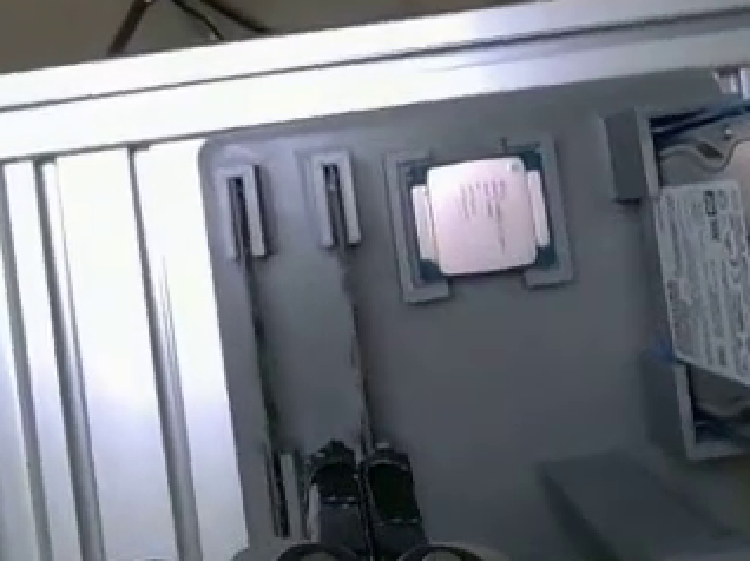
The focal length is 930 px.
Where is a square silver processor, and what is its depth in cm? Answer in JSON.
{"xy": [482, 208], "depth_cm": 34.9}
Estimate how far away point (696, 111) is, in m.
0.314
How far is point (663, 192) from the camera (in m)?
0.323
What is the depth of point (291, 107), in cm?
37.4
